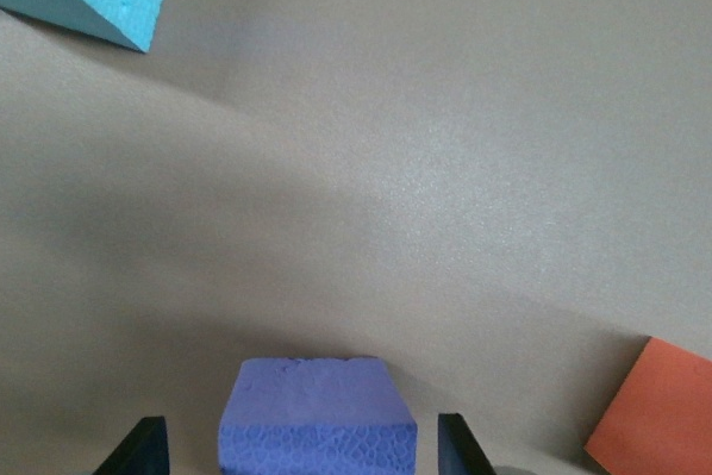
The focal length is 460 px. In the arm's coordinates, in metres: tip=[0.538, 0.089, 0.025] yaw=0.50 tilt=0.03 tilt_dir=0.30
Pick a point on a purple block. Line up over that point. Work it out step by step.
Purple block: at (316, 441)
Where the gripper would land: (303, 423)
Gap right in the image ≈ 0.004 m
Gap up in the image ≈ 0.008 m, after correcting for the viewing angle (in raw pixels, the point is below the landing spot)
Image right, in the arm's axes = (cos(yaw), sin(yaw)) = (cos(0.50), sin(0.50)) = (0.878, 0.479)
Image up, in the arm's axes = (-sin(yaw), cos(yaw)) = (-0.479, 0.878)
Move = gap right × image right + gap up × image up = 0.004 × (0.878, 0.479) + 0.008 × (-0.479, 0.878) = (0.000, 0.009) m
New position = tip + move = (0.538, 0.089) + (0.000, 0.009) = (0.538, 0.098) m
Distance to move = √(0.000² + 0.009²) = 0.009 m
Lined up already (within 0.02 m)? 0.009 < 0.02, so yes
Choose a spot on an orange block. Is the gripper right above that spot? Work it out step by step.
Orange block: at (653, 437)
Where the gripper would land: (303, 423)
Gap right in the image ≈ 0.137 m
Gap up in the image ≈ -0.016 m
Image right, in the arm's axes = (cos(yaw), sin(yaw)) = (cos(0.50), sin(0.50)) = (0.878, 0.479)
Image up, in the arm's axes = (-sin(yaw), cos(yaw)) = (-0.479, 0.878)
Move = gap right × image right + gap up × image up = 0.137 × (0.878, 0.479) + (-0.016) × (-0.479, 0.878) = (0.128, 0.052) m
New position = tip + move = (0.538, 0.089) + (0.128, 0.052) = (0.666, 0.141) m
Distance to move = √(0.128² + 0.052²) = 0.138 m
Lined up (within 0.02 m)? 0.138 ≥ 0.02, so no
